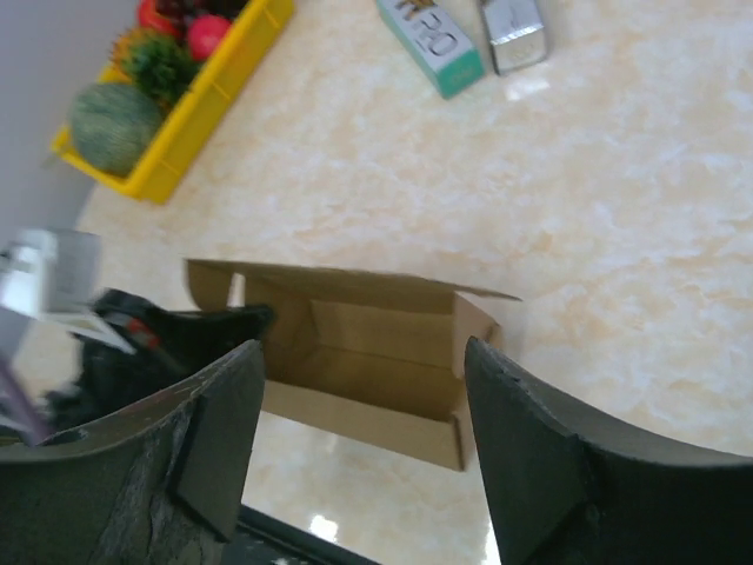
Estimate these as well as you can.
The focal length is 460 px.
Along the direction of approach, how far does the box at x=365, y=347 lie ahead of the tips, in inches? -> 5.6 inches
